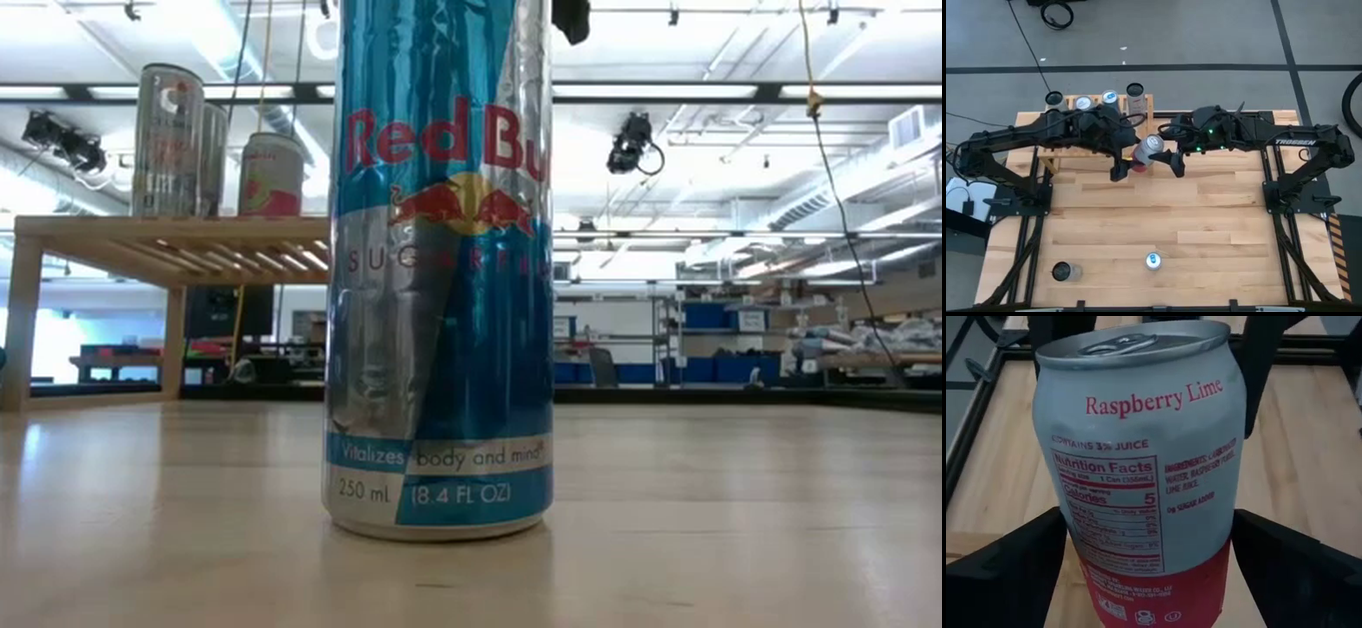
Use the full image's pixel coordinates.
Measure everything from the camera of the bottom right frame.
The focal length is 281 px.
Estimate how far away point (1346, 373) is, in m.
0.575
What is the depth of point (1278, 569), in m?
0.079
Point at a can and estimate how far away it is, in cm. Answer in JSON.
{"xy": [1145, 464], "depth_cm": 6.4}
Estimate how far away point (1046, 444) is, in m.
0.074
